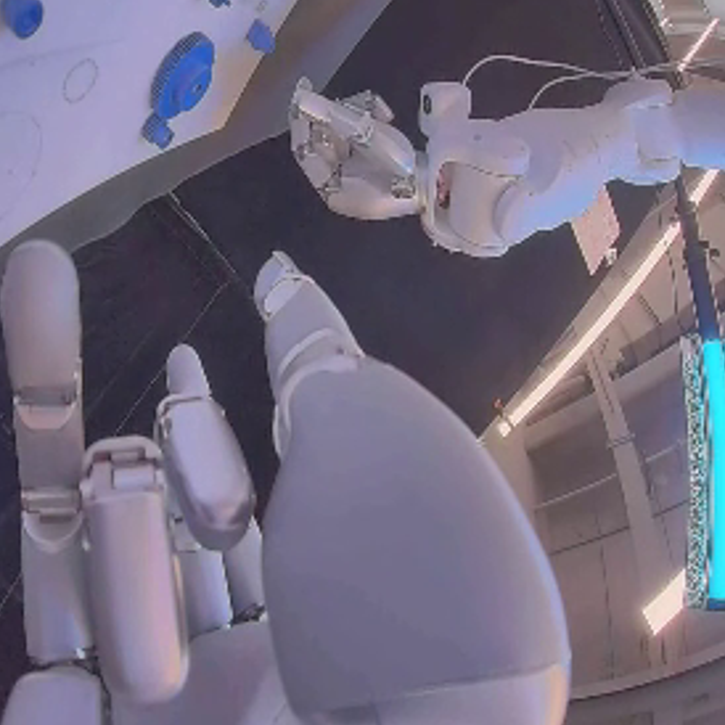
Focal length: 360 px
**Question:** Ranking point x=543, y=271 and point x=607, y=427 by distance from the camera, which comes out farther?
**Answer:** Point x=607, y=427

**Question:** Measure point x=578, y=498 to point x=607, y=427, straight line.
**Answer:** 1.6 feet

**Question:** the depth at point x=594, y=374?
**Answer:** 7.6 feet

